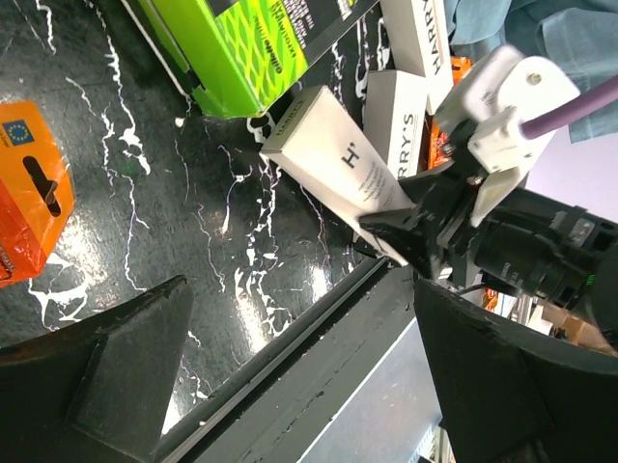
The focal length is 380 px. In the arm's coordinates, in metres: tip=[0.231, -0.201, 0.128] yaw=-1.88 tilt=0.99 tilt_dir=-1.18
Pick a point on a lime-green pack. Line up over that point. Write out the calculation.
Lime-green pack: pixel (242, 49)
Where the gripper would land: (154, 228)
Error right in the image ≈ 0.024 m
Error up in the image ≈ 0.095 m
Image right, in the arm's axes = (cos(yaw), sin(yaw)) = (cos(-1.88), sin(-1.88)) = (-0.304, -0.953)
Image up, in the arm's axes = (-sin(yaw), cos(yaw)) = (0.953, -0.304)
Move = error right * image right + error up * image up = 0.024 * (-0.304, -0.953) + 0.095 * (0.953, -0.304) = (0.083, -0.052) m
Target = tip + move = (0.231, -0.201) + (0.083, -0.052) = (0.314, -0.253) m
Length of the move = sqrt(0.083^2 + (-0.052)^2) = 0.098 m
Lined up before moving (within 0.02 m)? 0.098 >= 0.02, so no
